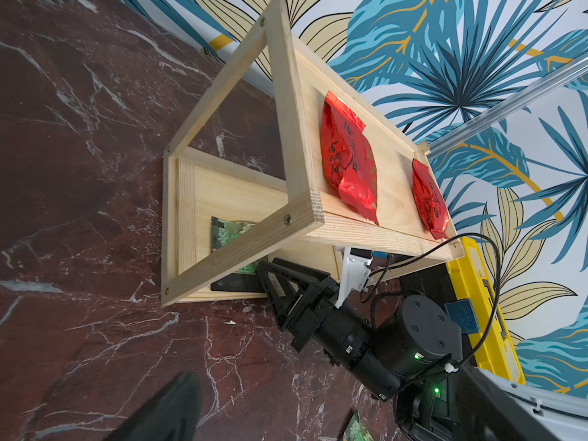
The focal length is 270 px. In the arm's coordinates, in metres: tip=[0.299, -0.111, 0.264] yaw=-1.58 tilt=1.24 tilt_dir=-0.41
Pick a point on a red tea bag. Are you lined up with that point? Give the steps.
Red tea bag: at (346, 151)
Going straight down, the gripper lands at: (110, 404)
Error right in the picture ≈ 0.035 m
Error up in the picture ≈ 0.148 m
Picture right, in the arm's axes = (cos(yaw), sin(yaw)) = (cos(-1.58), sin(-1.58)) = (-0.009, -1.000)
Picture up, in the arm's axes = (-sin(yaw), cos(yaw)) = (1.000, -0.009)
Move = error right × picture right + error up × picture up = 0.035 × (-0.009, -1.000) + 0.148 × (1.000, -0.009) = (0.148, -0.036) m
Target = tip + move = (0.299, -0.111) + (0.148, -0.036) = (0.447, -0.147) m
Distance to move = √(0.148² + (-0.036)²) = 0.152 m
Lined up (within 0.02 m)? 0.152 ≥ 0.02, so no
